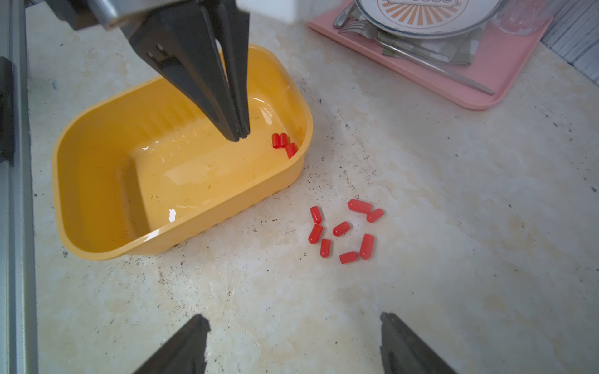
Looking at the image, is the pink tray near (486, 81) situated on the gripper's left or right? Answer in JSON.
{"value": "right"}
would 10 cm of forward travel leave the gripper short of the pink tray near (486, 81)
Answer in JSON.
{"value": true}
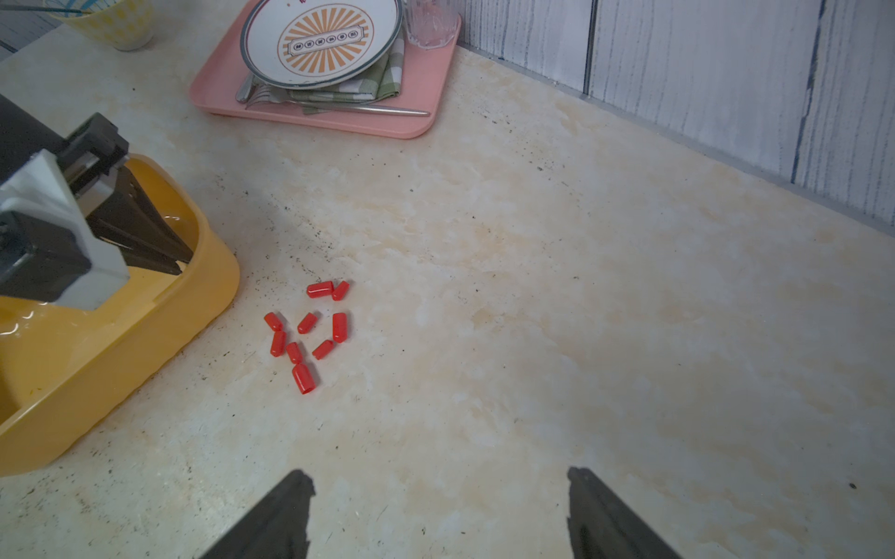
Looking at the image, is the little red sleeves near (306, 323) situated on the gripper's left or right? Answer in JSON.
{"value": "left"}
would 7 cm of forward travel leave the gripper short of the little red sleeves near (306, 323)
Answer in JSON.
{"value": true}
